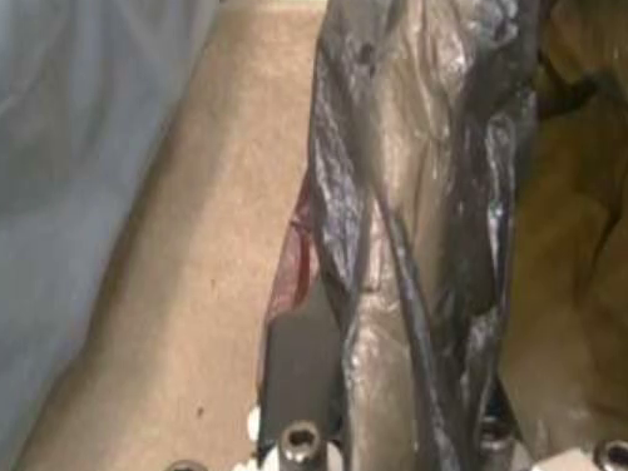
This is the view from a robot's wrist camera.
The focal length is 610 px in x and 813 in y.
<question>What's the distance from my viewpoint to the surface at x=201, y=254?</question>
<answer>roughly 71.3 cm</answer>
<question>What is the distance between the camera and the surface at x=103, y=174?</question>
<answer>roughly 54.3 cm</answer>
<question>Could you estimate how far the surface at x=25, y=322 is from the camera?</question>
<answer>roughly 43.9 cm</answer>
